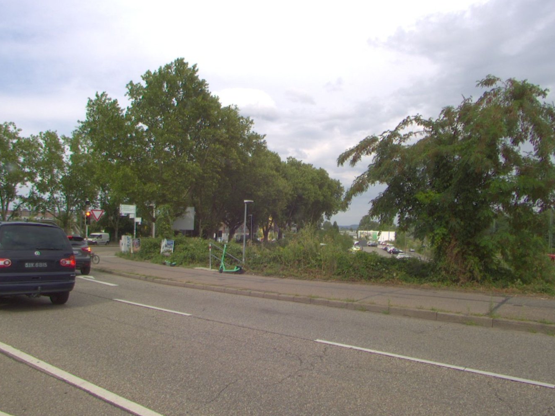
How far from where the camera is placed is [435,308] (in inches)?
335

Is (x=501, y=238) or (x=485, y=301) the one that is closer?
(x=485, y=301)

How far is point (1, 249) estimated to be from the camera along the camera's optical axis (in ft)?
24.4

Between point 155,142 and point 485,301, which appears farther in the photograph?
point 155,142

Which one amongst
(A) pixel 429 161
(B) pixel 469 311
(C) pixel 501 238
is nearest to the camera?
(B) pixel 469 311

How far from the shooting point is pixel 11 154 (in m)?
50.2

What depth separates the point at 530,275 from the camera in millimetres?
11567

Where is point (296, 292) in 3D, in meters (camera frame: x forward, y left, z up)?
(10.83, -0.50, -2.14)

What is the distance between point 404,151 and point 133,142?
38461mm

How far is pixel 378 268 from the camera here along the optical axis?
13824mm

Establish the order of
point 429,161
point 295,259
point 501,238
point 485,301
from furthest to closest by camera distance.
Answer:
point 295,259 → point 501,238 → point 429,161 → point 485,301

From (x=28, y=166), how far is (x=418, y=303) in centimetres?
5738

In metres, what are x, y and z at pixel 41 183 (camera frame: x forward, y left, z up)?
(59.64, 34.64, 3.45)

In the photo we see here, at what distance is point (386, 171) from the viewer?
11.2 meters

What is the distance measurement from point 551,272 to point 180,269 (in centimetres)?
1374

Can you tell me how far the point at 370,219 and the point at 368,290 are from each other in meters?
3.07

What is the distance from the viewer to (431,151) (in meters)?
12.0

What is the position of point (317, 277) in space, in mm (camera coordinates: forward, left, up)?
(14349, -1407, -2348)

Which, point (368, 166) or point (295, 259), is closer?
point (368, 166)

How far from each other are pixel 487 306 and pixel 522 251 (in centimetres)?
342

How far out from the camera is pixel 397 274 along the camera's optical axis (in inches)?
516

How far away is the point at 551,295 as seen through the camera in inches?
399

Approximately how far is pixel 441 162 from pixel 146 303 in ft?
30.7
